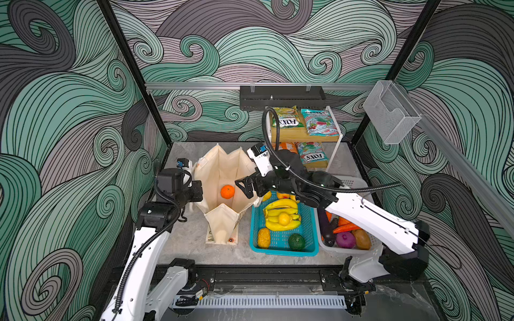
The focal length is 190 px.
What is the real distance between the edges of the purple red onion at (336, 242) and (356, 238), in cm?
8.2
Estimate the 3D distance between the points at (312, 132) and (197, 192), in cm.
49.1
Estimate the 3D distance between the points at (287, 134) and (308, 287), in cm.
59.5
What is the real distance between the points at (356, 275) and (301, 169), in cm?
43.0
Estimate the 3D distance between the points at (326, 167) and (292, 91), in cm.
40.6
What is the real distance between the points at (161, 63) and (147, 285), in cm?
88.4
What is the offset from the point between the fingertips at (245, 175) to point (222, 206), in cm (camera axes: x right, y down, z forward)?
-7.9, 10.5, 1.0
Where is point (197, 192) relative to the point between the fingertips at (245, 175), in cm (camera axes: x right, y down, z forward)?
-15.8, 5.5, -1.2
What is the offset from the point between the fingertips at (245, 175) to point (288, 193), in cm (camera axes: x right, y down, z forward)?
11.7, 3.4, -14.2
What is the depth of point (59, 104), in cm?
57.2
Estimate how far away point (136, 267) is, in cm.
40.6
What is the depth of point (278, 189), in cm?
52.4
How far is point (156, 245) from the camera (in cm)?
43.7
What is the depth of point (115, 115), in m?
0.799
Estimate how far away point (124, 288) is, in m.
0.385
